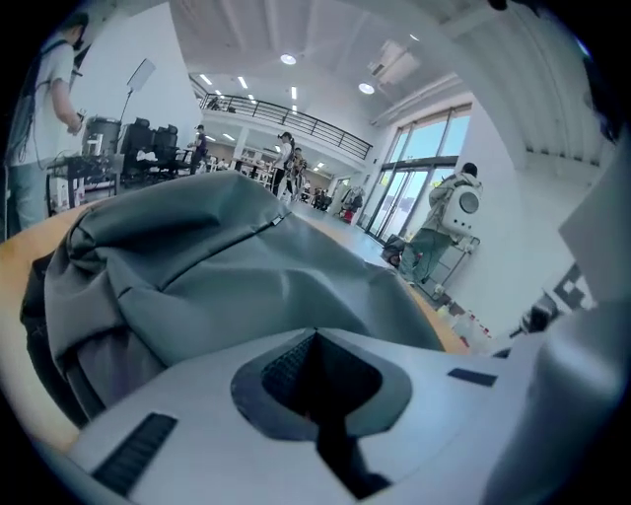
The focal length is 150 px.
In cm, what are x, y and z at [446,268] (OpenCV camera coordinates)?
(203.7, 23.4, 184.8)

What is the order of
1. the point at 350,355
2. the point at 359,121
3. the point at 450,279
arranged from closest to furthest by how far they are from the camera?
the point at 350,355 < the point at 450,279 < the point at 359,121

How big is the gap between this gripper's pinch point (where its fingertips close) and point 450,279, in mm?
2608

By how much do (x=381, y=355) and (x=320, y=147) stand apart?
643.2 centimetres

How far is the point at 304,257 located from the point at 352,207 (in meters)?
5.560

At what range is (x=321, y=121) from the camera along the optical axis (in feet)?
15.054

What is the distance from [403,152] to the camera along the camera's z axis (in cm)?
389.5

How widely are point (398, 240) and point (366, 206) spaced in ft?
9.591

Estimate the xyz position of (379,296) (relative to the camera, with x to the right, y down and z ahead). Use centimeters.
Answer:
(8.0, 5.3, 17.2)

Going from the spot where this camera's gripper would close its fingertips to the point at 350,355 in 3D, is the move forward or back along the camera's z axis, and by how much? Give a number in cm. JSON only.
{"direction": "back", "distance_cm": 3.9}

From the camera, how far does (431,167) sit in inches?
111.23

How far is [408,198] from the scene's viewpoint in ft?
11.599

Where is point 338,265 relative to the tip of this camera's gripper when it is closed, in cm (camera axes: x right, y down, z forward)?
(2.4, -3.7, 8.6)

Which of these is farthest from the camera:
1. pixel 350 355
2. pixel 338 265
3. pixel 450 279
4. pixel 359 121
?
pixel 359 121

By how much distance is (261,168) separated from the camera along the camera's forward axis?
254.6cm

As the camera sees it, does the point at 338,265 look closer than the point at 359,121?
Yes

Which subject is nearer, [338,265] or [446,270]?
[338,265]

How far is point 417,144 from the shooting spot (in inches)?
132.64

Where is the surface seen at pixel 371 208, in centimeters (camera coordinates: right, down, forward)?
(204.0, -162.2, 501.9)

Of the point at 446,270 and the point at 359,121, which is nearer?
the point at 446,270

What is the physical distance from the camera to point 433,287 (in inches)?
76.01

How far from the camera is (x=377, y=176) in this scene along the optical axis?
492.2cm

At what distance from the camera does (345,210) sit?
17.605ft

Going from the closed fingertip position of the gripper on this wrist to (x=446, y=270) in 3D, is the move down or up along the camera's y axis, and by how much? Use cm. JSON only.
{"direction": "down", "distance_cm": 21.0}

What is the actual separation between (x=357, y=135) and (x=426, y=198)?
159.49 inches

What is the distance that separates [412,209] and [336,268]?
411.1 cm

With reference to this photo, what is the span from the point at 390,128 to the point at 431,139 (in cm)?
205.0
